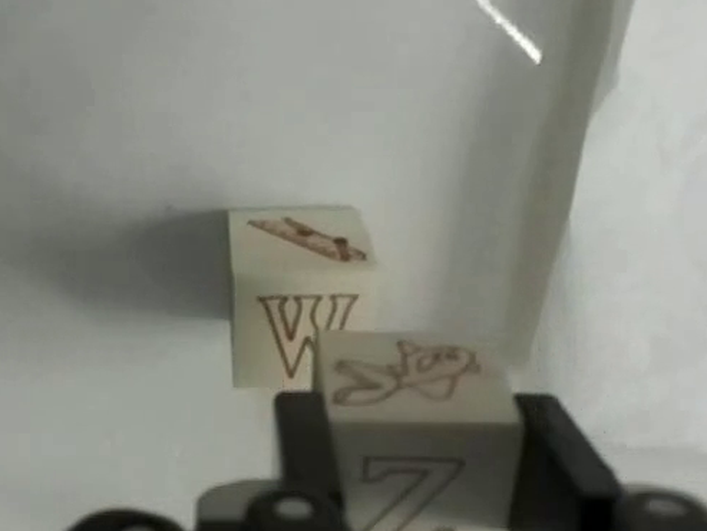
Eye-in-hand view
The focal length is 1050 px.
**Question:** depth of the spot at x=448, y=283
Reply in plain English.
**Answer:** Looks like 0.254 meters.

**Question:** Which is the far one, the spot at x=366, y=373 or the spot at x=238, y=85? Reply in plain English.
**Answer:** The spot at x=238, y=85 is further.

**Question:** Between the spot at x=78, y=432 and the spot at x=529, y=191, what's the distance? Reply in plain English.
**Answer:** Approximately 0.124 meters.

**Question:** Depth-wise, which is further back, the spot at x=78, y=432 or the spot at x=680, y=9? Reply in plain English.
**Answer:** The spot at x=78, y=432, I'd say.

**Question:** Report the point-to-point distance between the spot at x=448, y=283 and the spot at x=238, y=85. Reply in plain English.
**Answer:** I get 0.069 meters.

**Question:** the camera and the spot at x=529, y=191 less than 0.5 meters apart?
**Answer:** yep

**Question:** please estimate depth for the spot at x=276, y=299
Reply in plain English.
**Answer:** Somewhere near 0.216 meters.

